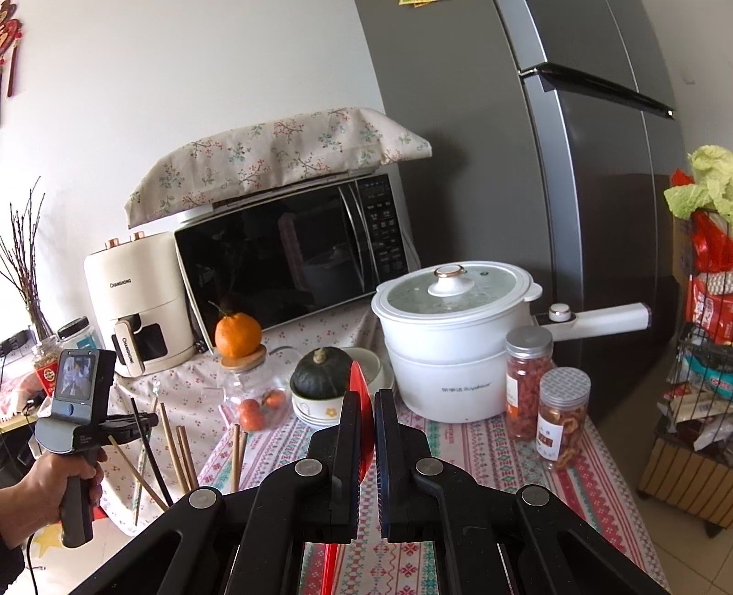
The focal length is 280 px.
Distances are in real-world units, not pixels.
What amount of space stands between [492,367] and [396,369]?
0.146 metres

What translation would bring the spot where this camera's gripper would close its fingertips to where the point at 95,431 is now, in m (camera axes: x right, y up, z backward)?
(-0.270, -0.086, -0.106)

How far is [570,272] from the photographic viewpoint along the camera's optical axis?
545 mm

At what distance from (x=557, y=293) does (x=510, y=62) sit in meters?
0.457

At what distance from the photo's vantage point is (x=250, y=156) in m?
0.551

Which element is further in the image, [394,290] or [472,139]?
[472,139]

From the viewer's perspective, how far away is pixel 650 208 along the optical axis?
623 millimetres

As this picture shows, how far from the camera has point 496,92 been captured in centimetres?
53.1

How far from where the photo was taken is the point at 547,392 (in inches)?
12.35

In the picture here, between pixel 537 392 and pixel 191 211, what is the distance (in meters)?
0.629

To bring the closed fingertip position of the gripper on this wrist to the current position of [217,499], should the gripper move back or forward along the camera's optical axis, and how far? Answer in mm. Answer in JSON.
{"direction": "back", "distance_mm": 67}

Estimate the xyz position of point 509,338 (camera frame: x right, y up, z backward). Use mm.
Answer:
(168, -37, -377)

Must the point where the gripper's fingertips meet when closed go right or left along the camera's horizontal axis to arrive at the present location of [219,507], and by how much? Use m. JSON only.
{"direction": "left", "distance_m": 0.034}

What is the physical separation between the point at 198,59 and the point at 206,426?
103.4cm

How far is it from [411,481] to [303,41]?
1.167m

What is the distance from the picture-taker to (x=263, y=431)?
543mm

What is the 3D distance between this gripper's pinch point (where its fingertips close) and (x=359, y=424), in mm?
31

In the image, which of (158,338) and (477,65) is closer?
(477,65)

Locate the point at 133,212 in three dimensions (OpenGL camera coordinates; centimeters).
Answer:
(-39.7, 16.1, -45.4)

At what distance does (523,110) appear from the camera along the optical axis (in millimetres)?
495

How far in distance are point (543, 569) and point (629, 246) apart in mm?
801

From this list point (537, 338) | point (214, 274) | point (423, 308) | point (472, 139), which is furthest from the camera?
point (472, 139)

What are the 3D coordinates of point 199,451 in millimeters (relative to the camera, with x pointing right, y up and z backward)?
(-410, -349, -695)

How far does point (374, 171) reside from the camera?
686 mm

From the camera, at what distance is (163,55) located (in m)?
0.663

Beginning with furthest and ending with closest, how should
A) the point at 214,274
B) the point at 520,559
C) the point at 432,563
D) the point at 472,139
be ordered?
the point at 472,139, the point at 214,274, the point at 432,563, the point at 520,559

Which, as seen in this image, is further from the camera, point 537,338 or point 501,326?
point 501,326
